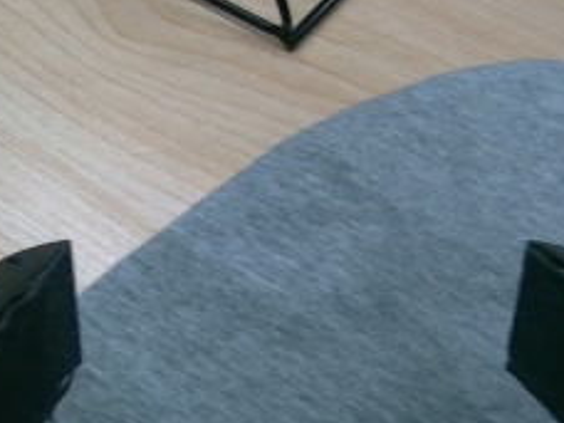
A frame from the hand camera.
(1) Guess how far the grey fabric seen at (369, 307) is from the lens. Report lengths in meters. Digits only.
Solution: 0.125
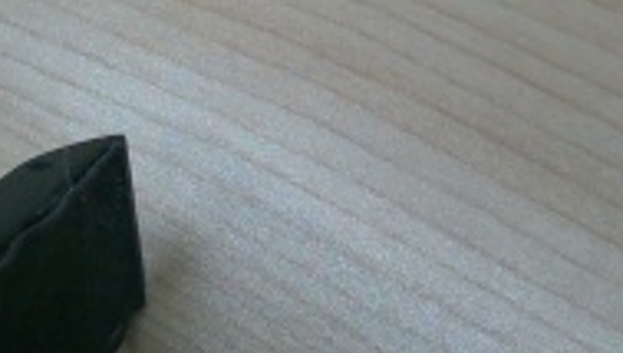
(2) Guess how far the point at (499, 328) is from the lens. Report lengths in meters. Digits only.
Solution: 0.094
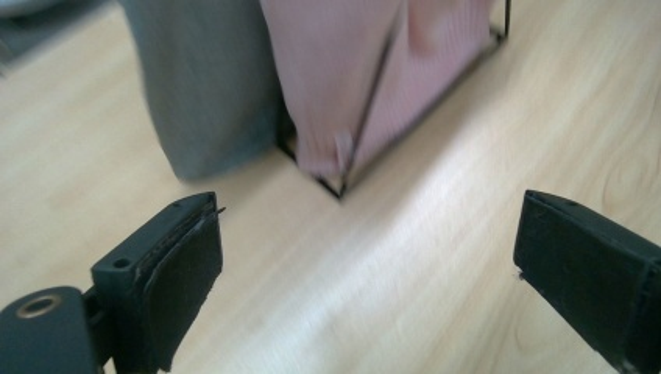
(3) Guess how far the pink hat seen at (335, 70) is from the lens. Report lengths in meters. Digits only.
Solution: 0.154
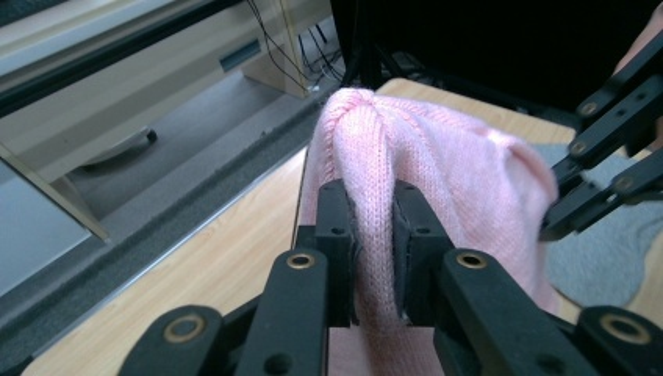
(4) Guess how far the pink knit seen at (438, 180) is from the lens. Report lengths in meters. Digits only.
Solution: 0.114
